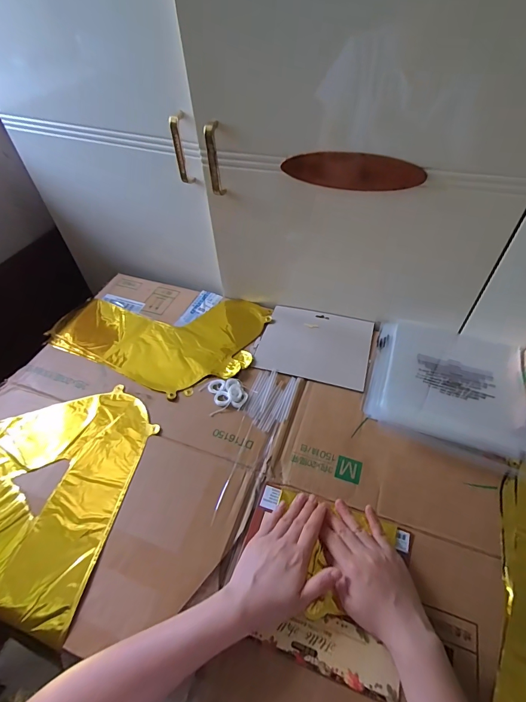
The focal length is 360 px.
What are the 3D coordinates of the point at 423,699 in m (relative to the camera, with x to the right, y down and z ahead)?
(0.149, 0.324, 0.332)

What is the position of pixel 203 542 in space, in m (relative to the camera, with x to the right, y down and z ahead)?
(-0.076, 0.243, 0.455)

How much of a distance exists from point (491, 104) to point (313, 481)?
104.2cm

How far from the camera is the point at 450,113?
978 millimetres

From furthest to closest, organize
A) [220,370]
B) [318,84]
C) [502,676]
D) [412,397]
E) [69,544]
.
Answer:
[318,84] > [220,370] > [412,397] > [69,544] > [502,676]

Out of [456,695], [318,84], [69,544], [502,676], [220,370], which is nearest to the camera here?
[456,695]

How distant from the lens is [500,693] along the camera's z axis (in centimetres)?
35.5

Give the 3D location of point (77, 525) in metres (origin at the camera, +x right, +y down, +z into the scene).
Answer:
(-0.243, 0.228, 0.468)

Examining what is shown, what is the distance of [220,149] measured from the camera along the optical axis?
1.721ft

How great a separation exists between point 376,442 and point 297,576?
0.22 m

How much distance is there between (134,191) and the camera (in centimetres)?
109.6

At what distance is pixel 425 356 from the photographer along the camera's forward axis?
61.3 cm

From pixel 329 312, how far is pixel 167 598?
1.740ft

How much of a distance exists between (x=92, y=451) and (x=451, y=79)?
121.1 cm

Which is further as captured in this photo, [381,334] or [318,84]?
[318,84]

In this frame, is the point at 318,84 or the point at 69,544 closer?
the point at 69,544

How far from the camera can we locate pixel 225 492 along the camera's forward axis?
0.49 metres

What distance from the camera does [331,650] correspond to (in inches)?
15.01

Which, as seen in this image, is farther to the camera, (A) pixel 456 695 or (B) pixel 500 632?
(B) pixel 500 632

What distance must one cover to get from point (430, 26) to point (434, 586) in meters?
1.18

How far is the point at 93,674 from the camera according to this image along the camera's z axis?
0.33 m

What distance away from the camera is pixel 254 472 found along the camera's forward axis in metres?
0.51

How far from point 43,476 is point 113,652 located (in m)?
0.27
